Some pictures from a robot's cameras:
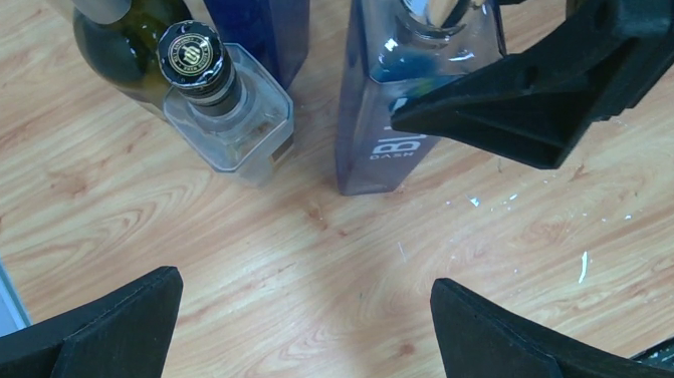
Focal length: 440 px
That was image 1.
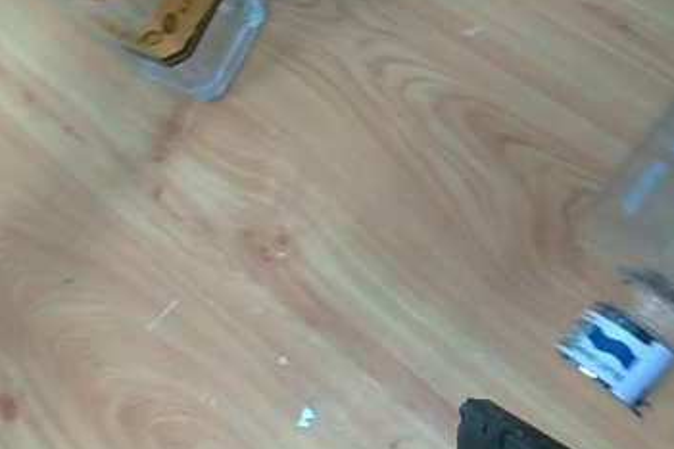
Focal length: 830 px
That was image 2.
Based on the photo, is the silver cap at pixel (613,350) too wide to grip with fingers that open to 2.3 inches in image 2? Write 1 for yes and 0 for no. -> 0
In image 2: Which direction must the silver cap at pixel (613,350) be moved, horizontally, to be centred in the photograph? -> Left.
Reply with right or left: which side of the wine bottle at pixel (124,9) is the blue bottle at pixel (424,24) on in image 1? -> Right.
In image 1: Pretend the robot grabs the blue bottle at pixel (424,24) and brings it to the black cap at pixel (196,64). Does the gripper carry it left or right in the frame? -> Left.
